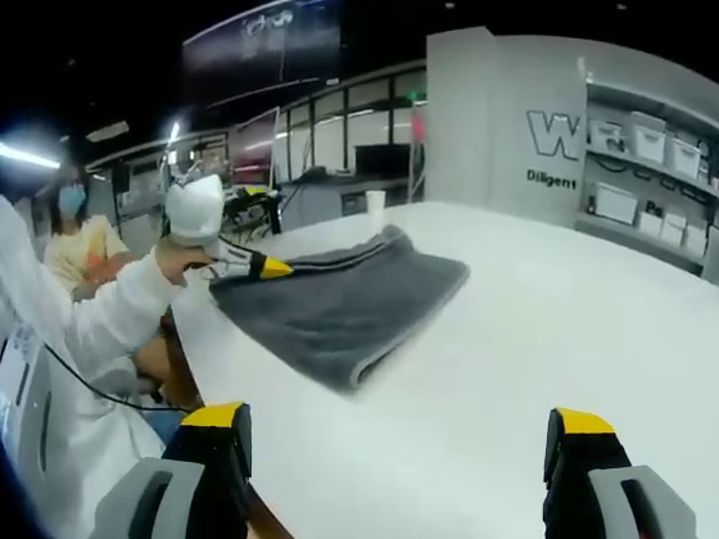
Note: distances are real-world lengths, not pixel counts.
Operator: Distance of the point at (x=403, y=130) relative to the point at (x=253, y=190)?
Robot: ~12.1 ft
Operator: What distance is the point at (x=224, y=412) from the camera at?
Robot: ~0.3 ft
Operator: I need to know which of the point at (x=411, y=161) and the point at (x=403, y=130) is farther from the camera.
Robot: the point at (x=403, y=130)
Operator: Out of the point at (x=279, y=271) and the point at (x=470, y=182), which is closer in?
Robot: the point at (x=279, y=271)
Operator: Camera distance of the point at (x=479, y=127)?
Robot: ~7.6 ft
